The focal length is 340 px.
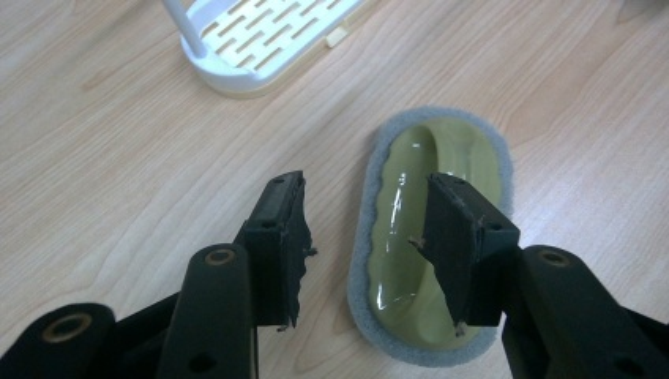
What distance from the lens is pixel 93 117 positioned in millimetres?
222

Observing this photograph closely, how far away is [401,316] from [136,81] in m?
0.221

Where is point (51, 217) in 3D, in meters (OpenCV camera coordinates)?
(-0.172, 0.016, 0.206)

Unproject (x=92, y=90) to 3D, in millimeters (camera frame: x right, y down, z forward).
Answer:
(-162, -66, 227)

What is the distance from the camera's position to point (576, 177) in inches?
8.03

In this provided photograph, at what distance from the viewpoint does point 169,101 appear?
8.78 inches

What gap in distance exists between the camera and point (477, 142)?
0.530 ft

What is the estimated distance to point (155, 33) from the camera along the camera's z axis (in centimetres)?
23.6

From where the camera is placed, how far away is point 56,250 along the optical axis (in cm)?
20.1

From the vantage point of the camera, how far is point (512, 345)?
0.068 metres

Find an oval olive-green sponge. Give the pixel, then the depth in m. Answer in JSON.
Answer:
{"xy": [399, 232], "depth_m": 0.168}

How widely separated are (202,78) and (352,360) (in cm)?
18.8

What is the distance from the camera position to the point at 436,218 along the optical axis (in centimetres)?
9.7

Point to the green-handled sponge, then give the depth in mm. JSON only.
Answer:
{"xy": [411, 261], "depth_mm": 162}

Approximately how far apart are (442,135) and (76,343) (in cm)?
14.9

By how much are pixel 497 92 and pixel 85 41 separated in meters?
0.281

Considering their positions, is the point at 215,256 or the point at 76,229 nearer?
the point at 215,256

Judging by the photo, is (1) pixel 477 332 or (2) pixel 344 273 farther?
(2) pixel 344 273

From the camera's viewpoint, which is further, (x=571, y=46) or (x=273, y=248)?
(x=571, y=46)
